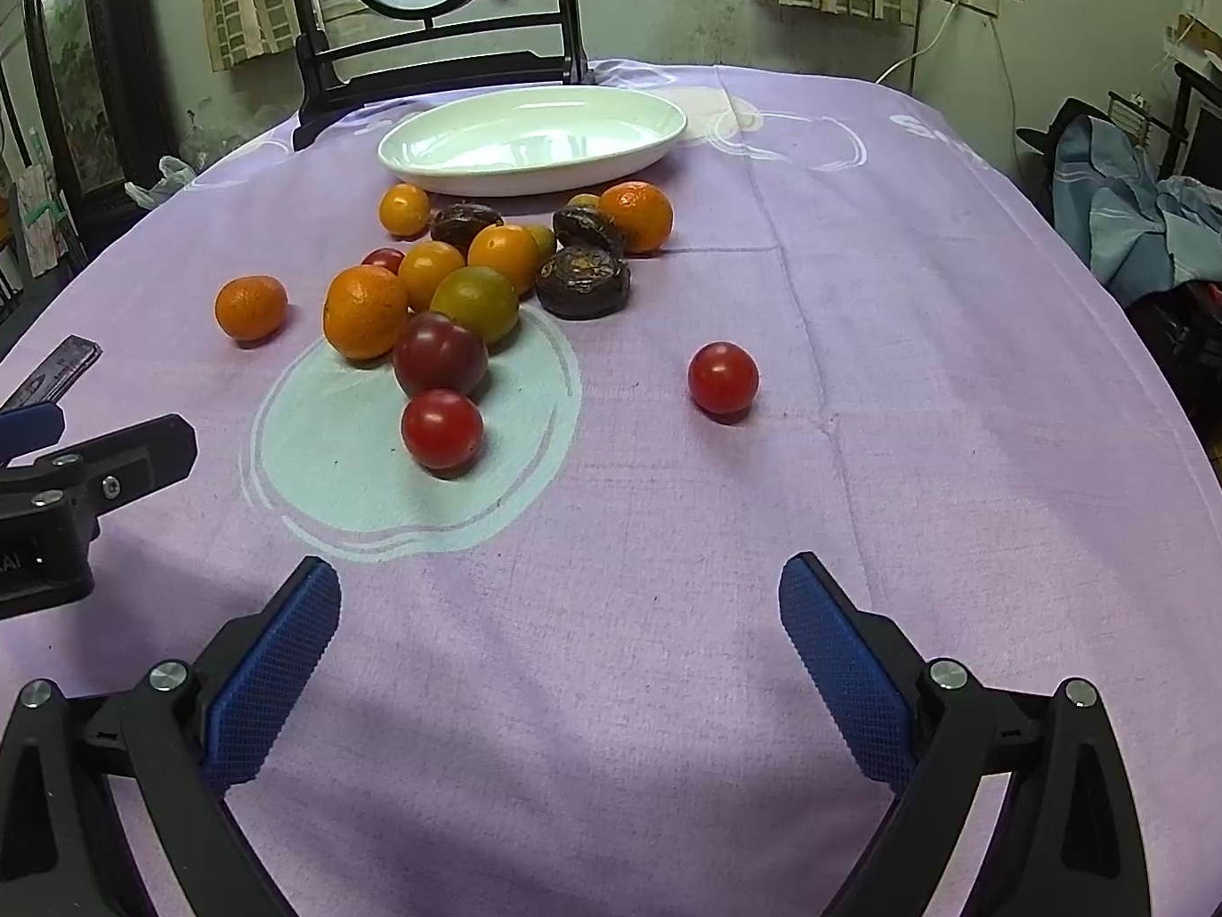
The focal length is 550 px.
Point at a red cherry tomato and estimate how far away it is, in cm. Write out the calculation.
Position in the image: (724, 379)
Edge pixels: (723, 342), (723, 416)
Size in pixels = 416 − 342 = 74 px
Actual size ≈ 2.8 cm
Depth = focal length × actual size ÷ size in pixels = 550 × 2.8 ÷ 74 = 20.8 cm
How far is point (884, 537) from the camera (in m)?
0.163
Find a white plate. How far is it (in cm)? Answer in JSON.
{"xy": [516, 142], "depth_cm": 45.4}
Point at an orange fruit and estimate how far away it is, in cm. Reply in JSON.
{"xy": [363, 315], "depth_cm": 23.6}
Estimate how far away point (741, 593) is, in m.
0.158
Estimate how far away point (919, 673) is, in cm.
6.4
